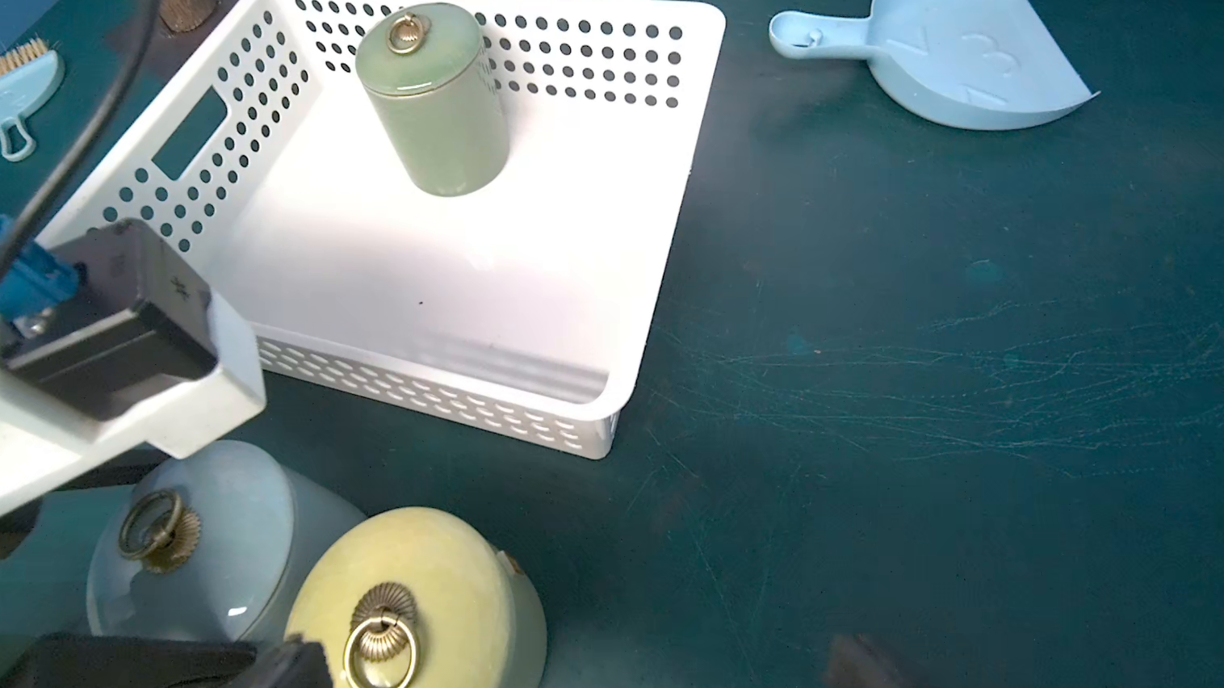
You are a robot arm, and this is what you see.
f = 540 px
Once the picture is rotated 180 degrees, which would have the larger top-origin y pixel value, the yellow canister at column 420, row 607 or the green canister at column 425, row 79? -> The green canister
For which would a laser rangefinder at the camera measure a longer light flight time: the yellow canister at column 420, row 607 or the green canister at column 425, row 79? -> The green canister
